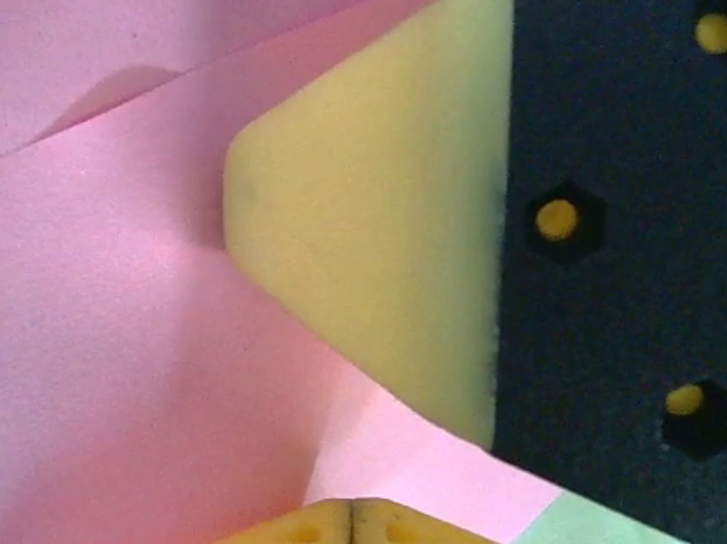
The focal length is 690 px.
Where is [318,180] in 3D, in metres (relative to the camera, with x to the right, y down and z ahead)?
(-0.004, -0.009, 0.065)

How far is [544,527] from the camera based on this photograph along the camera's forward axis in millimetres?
137

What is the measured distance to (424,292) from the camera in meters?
0.055

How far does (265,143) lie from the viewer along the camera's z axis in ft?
0.233

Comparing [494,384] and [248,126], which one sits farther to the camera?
[248,126]

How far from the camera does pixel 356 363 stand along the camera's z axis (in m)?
0.062

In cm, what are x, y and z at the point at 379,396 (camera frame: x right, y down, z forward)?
(0.2, 1.8, 10.1)

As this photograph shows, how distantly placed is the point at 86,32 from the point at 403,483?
78 mm

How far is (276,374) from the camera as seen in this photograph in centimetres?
8.9

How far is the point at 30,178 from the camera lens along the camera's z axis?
6.6 cm

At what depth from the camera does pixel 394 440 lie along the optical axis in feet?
0.344

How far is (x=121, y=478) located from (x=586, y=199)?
5.9cm

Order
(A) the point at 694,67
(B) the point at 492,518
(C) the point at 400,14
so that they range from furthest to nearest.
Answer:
(B) the point at 492,518 > (C) the point at 400,14 > (A) the point at 694,67

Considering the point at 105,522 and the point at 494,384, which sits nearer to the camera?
the point at 494,384

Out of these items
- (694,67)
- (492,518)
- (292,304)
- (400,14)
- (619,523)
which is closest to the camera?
(694,67)

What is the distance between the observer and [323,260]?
65 mm

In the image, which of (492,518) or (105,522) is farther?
(492,518)

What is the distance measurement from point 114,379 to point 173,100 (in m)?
0.031

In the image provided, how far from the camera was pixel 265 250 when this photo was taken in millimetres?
73

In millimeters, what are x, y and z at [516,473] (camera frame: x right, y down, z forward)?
(28, 37, 127)

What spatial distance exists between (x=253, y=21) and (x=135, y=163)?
2.2cm

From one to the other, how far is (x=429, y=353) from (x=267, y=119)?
3.1cm
